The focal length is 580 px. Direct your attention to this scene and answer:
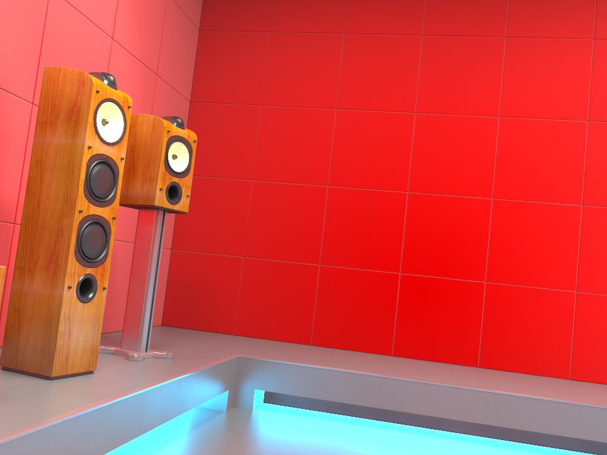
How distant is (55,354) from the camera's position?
1.84 metres

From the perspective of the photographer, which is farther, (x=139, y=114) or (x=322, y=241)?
(x=322, y=241)

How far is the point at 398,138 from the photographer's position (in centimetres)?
358

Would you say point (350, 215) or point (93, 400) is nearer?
point (93, 400)

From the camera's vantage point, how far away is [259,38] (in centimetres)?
384

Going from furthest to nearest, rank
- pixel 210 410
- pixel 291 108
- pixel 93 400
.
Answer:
pixel 291 108 → pixel 210 410 → pixel 93 400

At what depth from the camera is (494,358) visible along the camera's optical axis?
131 inches

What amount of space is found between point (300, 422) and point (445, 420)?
0.72 m

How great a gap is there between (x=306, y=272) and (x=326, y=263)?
0.46 feet

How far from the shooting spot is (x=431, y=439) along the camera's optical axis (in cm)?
258

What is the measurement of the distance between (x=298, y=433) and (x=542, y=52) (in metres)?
2.62

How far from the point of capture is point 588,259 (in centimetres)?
329

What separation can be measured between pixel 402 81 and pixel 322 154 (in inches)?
26.8

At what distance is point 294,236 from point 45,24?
6.01ft

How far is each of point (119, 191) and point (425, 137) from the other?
2.08m

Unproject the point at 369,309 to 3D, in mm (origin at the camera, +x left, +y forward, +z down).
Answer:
(-400, 3503, 499)

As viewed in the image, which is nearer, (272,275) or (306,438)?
(306,438)

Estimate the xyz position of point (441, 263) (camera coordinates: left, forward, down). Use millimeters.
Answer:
(-830, 3446, 218)

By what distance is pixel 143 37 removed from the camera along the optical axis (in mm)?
3214

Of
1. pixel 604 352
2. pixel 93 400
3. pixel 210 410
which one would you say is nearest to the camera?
pixel 93 400

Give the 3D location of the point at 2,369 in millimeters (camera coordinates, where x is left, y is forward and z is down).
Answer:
(1001, 1921, 473)

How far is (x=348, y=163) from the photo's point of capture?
143 inches

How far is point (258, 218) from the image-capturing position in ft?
12.2
